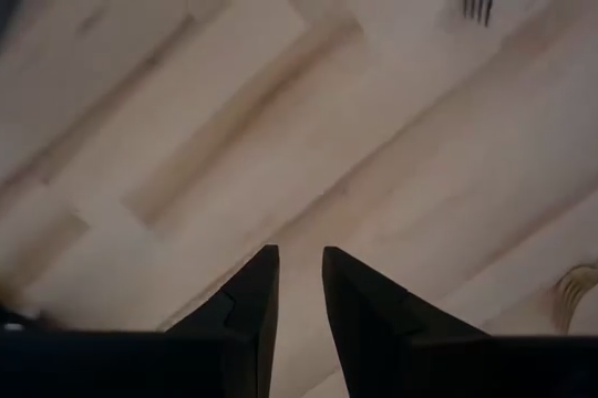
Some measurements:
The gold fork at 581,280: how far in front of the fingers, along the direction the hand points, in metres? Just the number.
0.169
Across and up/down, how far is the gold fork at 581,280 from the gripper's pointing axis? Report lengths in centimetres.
25.6 to the right, then 11.2 down
